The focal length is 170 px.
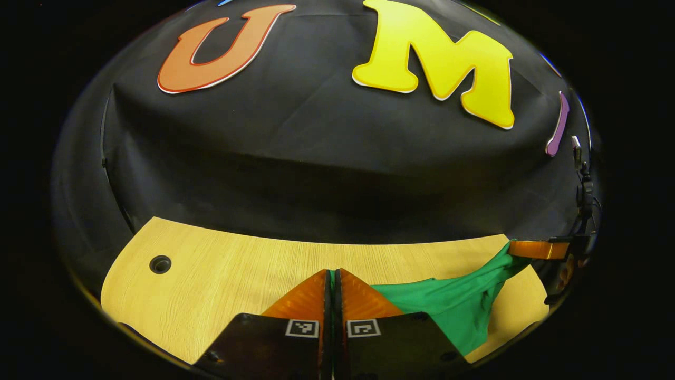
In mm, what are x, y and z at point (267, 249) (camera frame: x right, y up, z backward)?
(-125, -115, -269)

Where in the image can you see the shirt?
[453, 306]

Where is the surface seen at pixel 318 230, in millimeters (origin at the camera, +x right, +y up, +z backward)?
(-37, -84, -323)

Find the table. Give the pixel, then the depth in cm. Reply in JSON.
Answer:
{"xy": [221, 269], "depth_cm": 20.4}

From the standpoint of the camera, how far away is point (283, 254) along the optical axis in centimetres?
26.8

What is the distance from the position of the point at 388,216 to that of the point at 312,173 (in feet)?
0.567

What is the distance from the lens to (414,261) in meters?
0.276

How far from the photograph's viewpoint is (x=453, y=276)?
23.1cm

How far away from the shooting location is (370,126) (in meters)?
0.228

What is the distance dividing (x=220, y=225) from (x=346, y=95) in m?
0.367

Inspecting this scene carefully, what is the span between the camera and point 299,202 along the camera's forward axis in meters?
0.287

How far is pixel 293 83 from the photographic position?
18.5 centimetres

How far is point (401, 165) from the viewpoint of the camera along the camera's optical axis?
10.39 inches

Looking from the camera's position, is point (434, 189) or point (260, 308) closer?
point (260, 308)

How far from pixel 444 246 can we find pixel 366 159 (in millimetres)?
284

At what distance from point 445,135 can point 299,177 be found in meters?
0.268

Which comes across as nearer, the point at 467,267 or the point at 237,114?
the point at 237,114

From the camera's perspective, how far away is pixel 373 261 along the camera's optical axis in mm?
276

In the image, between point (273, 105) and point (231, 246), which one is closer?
point (273, 105)
